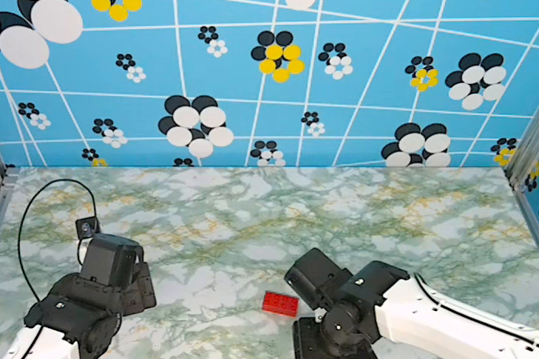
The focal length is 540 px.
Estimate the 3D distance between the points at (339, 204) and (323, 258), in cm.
48.0
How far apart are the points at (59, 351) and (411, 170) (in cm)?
94.8
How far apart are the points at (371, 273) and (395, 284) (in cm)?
3.6
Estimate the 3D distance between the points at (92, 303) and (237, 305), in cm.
41.6
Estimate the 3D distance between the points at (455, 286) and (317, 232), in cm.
28.1
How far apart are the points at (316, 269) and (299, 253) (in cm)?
38.8
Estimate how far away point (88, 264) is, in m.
0.642
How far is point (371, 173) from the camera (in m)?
1.229
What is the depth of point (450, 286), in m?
1.038
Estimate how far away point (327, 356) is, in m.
0.769
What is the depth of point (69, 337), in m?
0.561
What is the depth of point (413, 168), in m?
1.243
